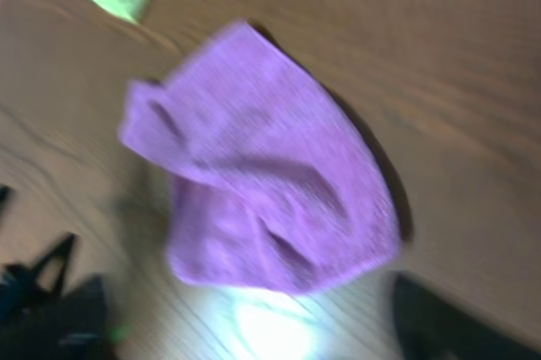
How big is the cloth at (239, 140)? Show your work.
Physical span ≈ 27.6 cm
Edges: (199, 52), (308, 291)
Span in the image = √((308 - 199)² + (291 - 52)²) = 263 px
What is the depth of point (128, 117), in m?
0.409
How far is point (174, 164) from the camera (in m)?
0.367
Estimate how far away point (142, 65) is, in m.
0.408
